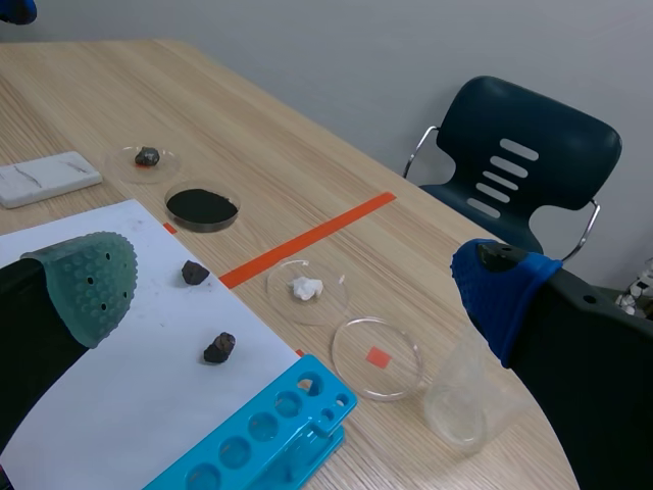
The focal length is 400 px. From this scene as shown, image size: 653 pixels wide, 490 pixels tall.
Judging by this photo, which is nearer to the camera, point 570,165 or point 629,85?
point 570,165

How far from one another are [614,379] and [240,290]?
37.6 centimetres

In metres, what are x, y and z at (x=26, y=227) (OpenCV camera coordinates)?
(-0.316, -0.016, 0.405)

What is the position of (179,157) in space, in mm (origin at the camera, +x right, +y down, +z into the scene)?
(-217, -120, 560)

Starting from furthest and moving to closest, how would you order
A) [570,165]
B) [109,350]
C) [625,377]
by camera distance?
[570,165], [109,350], [625,377]

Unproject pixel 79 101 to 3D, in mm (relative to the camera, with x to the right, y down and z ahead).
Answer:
(-389, -217, 604)

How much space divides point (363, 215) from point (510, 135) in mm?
740

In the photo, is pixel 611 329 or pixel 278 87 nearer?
pixel 611 329

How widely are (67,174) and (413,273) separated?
1.417 ft

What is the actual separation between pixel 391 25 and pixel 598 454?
1.26 meters

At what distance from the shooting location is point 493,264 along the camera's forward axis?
0.10 metres

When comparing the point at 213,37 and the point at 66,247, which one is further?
the point at 213,37

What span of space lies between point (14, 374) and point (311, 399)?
211mm

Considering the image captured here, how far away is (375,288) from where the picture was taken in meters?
0.47

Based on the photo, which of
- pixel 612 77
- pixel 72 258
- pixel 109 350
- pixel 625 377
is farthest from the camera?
pixel 612 77

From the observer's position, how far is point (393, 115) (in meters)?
1.32

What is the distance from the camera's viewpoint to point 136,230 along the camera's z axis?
437 millimetres

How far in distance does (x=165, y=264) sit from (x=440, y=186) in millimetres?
1048

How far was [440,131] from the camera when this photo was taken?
1193 mm

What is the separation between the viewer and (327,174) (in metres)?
0.63

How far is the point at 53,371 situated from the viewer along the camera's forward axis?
0.279 ft

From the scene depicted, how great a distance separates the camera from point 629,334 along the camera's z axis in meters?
0.07

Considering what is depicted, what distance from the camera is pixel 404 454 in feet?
1.08
